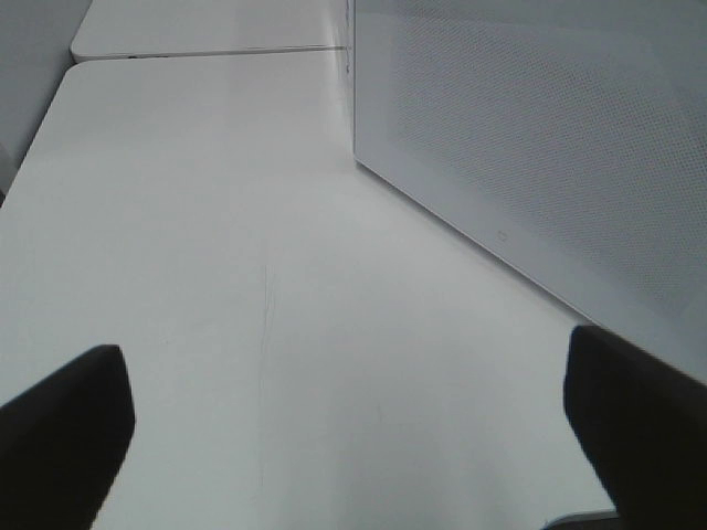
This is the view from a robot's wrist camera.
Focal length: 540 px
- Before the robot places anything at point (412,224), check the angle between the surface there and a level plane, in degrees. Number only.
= 0
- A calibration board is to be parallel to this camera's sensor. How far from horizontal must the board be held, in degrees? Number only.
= 38
